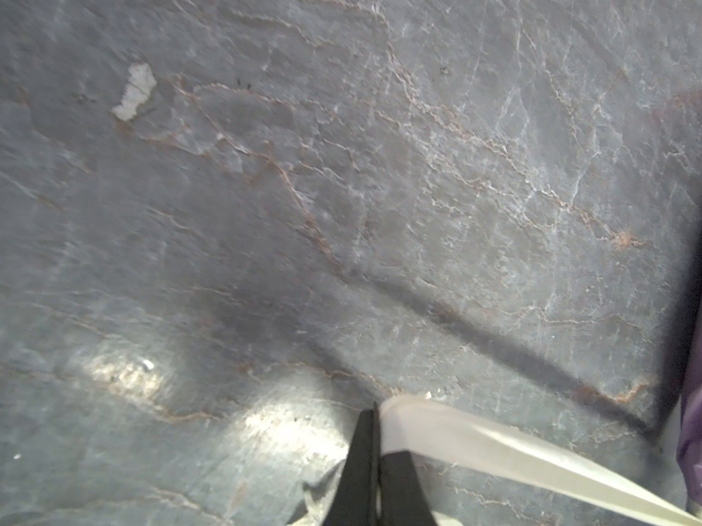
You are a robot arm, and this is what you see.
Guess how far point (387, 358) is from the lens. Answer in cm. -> About 13.6 centimetres.
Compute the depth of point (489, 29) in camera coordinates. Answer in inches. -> That's 5.4 inches.
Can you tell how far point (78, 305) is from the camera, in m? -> About 0.097 metres from the camera.
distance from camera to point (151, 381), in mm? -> Point (151, 381) sits about 106 millimetres away.
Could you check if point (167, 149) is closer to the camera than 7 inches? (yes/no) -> Yes
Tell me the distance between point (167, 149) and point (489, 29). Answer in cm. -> Estimated: 14.9 centimetres.
